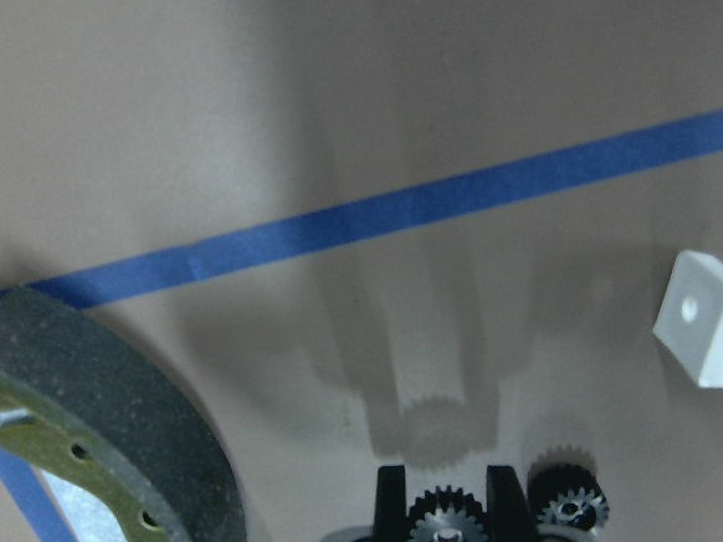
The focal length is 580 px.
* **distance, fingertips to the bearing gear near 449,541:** 12mm
